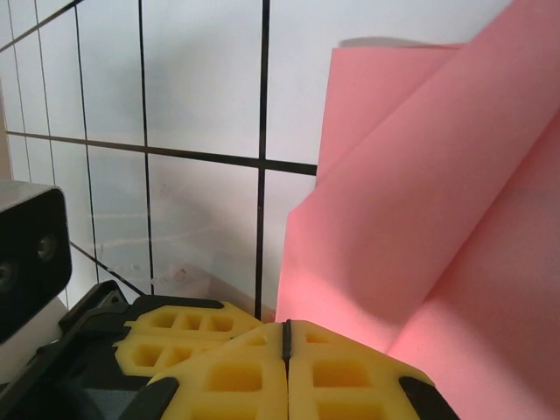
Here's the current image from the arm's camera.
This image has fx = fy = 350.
Which is farther from the spot the photo was taken from, the spot at (195, 335) or the spot at (509, 66)? Tell me briefly.
Answer: the spot at (195, 335)
please estimate depth for the spot at (142, 109)
Tell me briefly.
Answer: Roughly 20.4 cm.
Say which is more distant from the camera: the spot at (419, 33) or the spot at (199, 221). Tell me briefly.
Answer: The spot at (199, 221), it's more distant.
What is the distance between the spot at (240, 212) and the spot at (292, 142), measured point to point? Tell me briefly.
Answer: Estimated: 4.3 cm.
